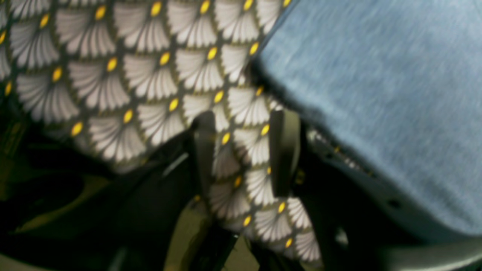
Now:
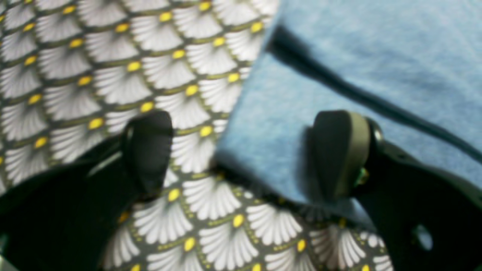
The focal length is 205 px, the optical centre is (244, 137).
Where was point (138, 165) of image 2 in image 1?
on the gripper
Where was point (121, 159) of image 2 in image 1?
on the gripper
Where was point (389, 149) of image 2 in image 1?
on the gripper
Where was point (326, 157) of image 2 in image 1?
on the gripper
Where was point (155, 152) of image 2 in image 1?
on the gripper
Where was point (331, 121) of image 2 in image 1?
on the gripper
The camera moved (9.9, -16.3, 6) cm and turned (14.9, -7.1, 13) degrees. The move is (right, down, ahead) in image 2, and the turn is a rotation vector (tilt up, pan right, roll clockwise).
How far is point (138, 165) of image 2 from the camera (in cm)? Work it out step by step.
In image 1: it moves with the camera, so can't triangulate
Depth by eye ≈ 7.2 cm
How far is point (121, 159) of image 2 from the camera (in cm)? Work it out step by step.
In image 1: it moves with the camera, so can't triangulate
Depth by eye ≈ 7.0 cm
